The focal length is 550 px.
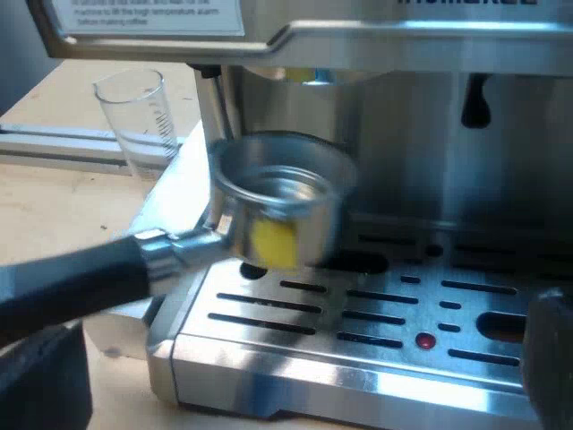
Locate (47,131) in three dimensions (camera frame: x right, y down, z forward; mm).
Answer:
(-246, -94, 551)

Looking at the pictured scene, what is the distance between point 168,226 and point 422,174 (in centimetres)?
18.2

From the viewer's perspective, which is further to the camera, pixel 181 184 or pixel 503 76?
pixel 181 184

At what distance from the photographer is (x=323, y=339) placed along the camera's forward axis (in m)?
0.308

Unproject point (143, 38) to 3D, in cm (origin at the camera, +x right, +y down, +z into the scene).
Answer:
(-5.3, -6.6, 19.3)

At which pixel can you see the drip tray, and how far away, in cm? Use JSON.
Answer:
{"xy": [358, 336], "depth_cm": 30.9}

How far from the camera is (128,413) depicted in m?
0.349

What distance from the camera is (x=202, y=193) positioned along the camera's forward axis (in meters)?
0.420

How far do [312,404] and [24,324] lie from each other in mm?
166

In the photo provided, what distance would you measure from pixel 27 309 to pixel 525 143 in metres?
0.265

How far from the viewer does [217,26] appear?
0.600 feet

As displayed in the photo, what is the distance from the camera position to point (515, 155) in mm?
319

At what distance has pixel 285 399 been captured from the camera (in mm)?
310

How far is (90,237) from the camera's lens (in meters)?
0.472

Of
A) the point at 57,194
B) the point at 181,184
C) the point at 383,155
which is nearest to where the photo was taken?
the point at 383,155

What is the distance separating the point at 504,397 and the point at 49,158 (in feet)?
1.532

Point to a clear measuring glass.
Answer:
(134,112)

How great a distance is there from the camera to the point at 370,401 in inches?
11.51

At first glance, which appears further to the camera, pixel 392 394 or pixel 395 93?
pixel 395 93
